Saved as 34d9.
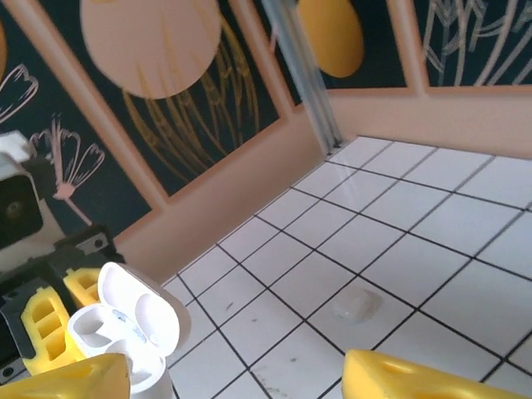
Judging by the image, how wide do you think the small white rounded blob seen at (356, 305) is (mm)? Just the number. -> 54
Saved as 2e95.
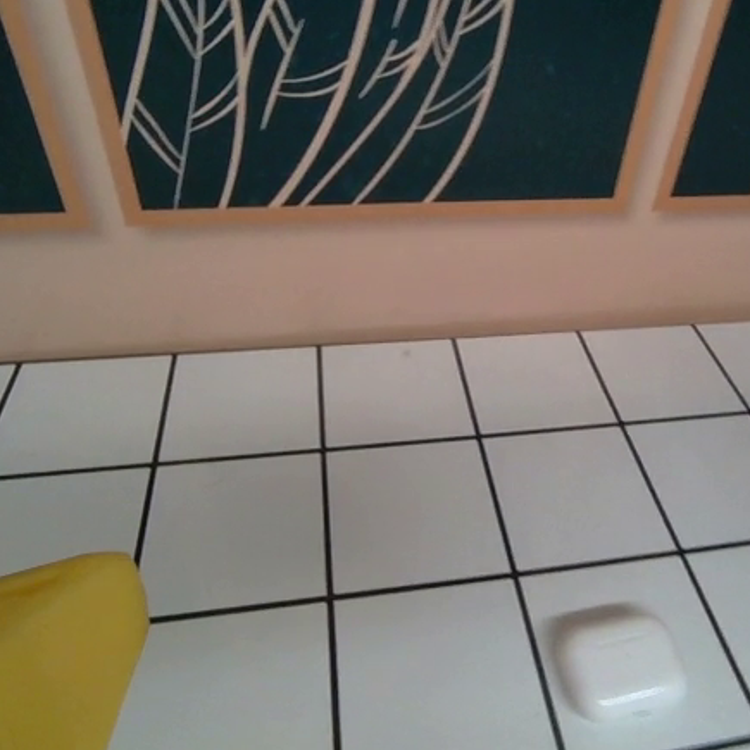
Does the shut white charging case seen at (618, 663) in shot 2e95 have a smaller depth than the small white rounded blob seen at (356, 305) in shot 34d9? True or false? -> true
